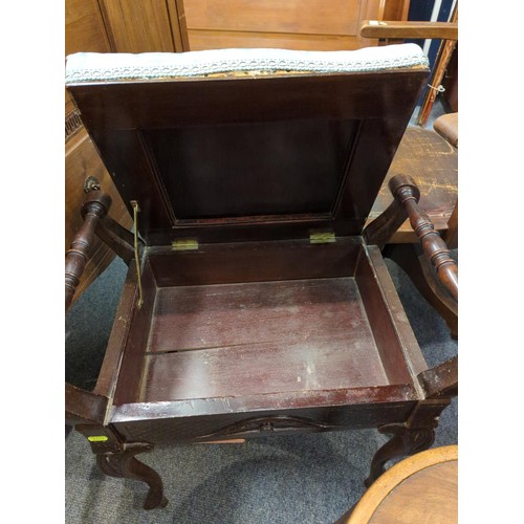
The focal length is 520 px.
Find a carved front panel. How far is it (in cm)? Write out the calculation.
Position in the image: (260, 422)
Opposite edges: (119, 433), (411, 408)
Apparent size = √((411 − 119)² + (433 − 408)²) = 293 px
Actual size ≈ 44.5 cm
Distance from the camera = focal length × actual size ÷ apparent size = 520 × 44.5 ÷ 293 = 79.0 cm
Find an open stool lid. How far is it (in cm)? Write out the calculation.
Position in the image: (248, 135)
Opposite edges: (91, 135), (402, 132)
Apparent size = √((402 − 91)² + (135 − 132)²) = 311 px
Actual size ≈ 46.8 cm
Distance from the camera = focal length × actual size ÷ apparent size = 520 × 46.8 ÷ 311 = 78.3 cm
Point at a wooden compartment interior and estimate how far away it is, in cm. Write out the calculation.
Position in the image: (259, 323)
Opposite edges: (129, 333), (389, 314)
Apparent size = √((389 − 129)² + (333 − 314)²) = 261 px
Actual size ≈ 50.4 cm
Distance from the camera = focal length × actual size ÷ apparent size = 520 × 50.4 ÷ 261 = 100.4 cm
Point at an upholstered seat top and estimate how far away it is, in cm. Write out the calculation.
Position in the image: (236, 63)
Opposite edges: (66, 69), (424, 57)
Apparent size = √((424 − 66)² + (69 − 57)²) = 358 px
Actual size ≈ 46.1 cm
Distance from the camera = focal length × actual size ÷ apparent size = 520 × 46.1 ÷ 358 = 67.0 cm
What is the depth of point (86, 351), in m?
1.366
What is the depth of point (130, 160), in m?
0.812
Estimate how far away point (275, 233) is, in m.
1.005
